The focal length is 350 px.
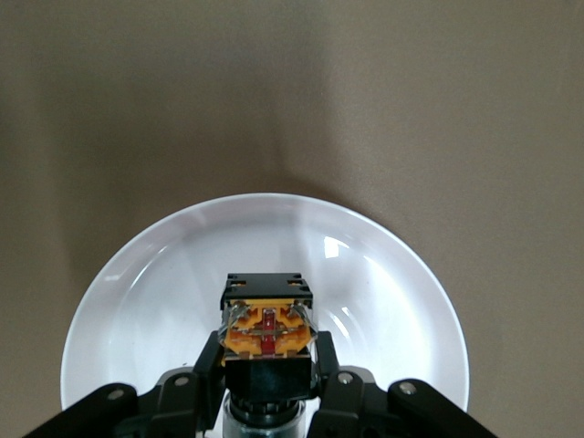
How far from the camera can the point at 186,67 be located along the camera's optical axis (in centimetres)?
15.7

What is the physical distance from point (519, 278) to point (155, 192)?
0.599 feet

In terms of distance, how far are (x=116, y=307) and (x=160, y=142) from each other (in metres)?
0.079

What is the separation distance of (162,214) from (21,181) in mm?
66

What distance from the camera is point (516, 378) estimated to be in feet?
0.598

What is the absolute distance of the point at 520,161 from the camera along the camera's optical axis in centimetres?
16.7

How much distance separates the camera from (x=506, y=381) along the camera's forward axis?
182 millimetres

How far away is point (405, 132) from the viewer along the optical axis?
0.164m

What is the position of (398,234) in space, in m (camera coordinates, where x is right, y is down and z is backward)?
(0.050, 0.007, -0.171)

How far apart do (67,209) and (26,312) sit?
56mm

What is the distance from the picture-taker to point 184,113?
0.160 meters

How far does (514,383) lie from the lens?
18.3 centimetres

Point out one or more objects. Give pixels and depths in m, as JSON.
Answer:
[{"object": "orange switch", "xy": [268, 325], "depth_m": 0.132}, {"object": "plate", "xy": [136, 301], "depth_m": 0.165}]

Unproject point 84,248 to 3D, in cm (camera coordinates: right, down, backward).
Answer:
(-10.0, 1.3, -16.7)

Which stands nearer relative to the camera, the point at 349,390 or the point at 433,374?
the point at 349,390

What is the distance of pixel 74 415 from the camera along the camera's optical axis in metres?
0.098

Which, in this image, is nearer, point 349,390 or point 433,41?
point 349,390

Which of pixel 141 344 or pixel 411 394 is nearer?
pixel 411 394
